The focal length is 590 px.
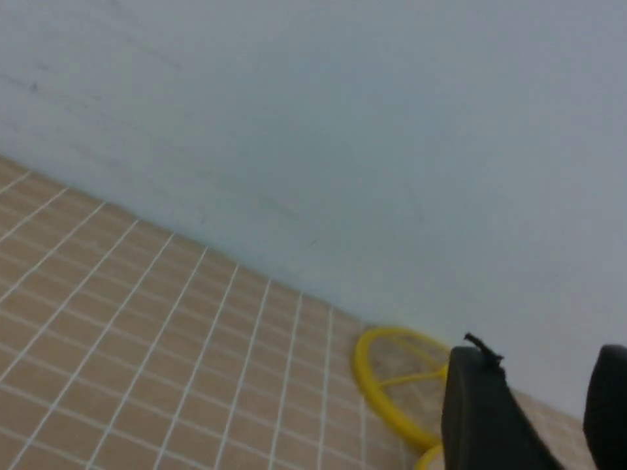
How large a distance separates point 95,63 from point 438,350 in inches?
23.19

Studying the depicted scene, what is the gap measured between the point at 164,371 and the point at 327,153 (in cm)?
32.9

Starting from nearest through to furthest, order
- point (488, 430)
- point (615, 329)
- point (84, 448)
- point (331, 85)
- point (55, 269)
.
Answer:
point (488, 430) < point (84, 448) < point (55, 269) < point (331, 85) < point (615, 329)

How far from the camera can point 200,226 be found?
0.800 m

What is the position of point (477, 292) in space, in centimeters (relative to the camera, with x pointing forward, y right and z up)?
(81.6, 22.7, -7.9)

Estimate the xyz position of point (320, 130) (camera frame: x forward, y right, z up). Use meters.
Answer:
(0.724, 0.008, 0.129)

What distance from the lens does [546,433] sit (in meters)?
0.842

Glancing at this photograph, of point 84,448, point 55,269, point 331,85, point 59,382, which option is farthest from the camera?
point 331,85

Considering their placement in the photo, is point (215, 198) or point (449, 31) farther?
point (215, 198)

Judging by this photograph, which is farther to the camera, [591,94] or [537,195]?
[537,195]

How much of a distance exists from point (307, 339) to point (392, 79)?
334 mm

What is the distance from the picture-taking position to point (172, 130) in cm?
74.1

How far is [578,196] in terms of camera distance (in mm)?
737

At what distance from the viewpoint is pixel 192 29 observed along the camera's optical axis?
0.679m

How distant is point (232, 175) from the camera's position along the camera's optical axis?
764 mm

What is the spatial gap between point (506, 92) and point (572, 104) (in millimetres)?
76

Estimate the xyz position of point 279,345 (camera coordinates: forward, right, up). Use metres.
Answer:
(0.706, -0.041, -0.133)

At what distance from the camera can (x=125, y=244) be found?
2.407 ft

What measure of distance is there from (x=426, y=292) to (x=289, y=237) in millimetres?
208

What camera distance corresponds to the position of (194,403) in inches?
22.24

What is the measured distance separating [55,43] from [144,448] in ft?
1.582

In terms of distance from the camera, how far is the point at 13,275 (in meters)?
0.597

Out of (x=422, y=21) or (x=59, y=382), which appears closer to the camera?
(x=59, y=382)
